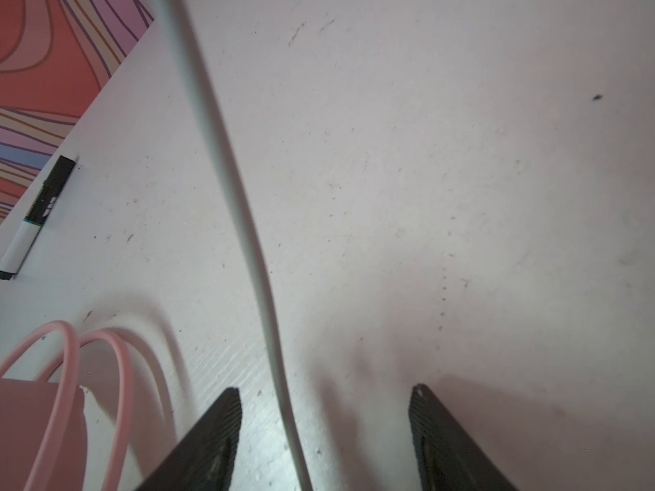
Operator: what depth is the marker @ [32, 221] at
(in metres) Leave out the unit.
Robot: 0.314
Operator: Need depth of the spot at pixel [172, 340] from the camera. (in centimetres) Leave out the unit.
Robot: 16.4
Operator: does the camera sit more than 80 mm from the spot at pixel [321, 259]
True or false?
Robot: True.
